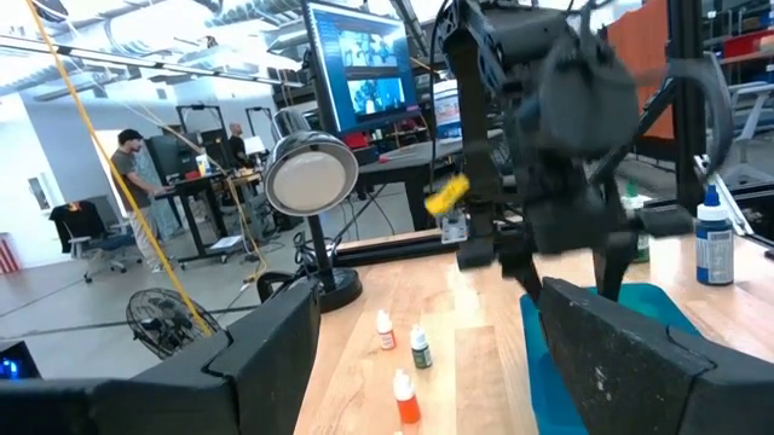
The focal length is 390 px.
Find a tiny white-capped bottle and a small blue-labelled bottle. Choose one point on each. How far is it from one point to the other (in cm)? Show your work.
Tiny white-capped bottle: at (385, 331), depth ≈ 49.0 cm
Small blue-labelled bottle: at (714, 225), depth ≈ 44.9 cm
Offset across the image ≈ 40.5 cm
Depth offset = 49.0 − 44.9 = 4.1 cm
Straight-line distance = √(offset across the image² + depth offset²) = √(40.5² + 4.1²) = 40.7 cm
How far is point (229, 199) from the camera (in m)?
3.816
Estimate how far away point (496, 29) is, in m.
0.325
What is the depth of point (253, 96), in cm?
484.0
